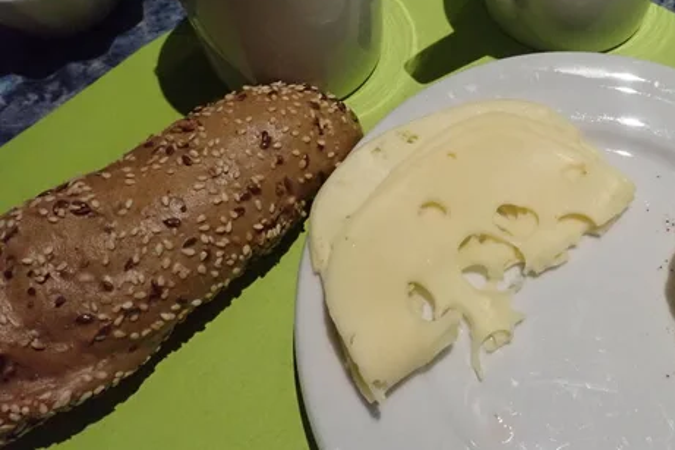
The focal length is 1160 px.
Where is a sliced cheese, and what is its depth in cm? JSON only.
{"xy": [454, 211], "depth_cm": 38.5}
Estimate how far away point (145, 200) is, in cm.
37.9
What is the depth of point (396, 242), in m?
0.375
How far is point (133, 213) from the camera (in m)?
0.376
